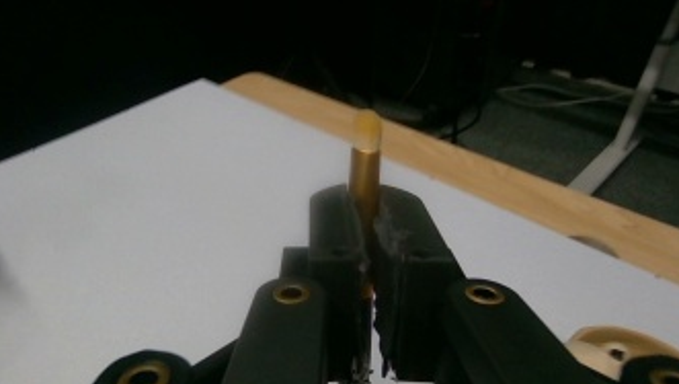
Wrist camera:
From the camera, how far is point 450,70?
About 157.7 cm.

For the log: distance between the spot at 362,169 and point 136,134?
About 52.9 cm.

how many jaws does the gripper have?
two

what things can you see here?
a dark gripper holding a gold stick-like thing with a yellowish tip, a wooden table with a pale sheet on it, a beige round object, and some cables and a metal leg in the background.

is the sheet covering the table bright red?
no, it's white or pale grey

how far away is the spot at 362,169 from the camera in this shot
About 9.5 cm.

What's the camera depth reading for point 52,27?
About 96.0 cm.

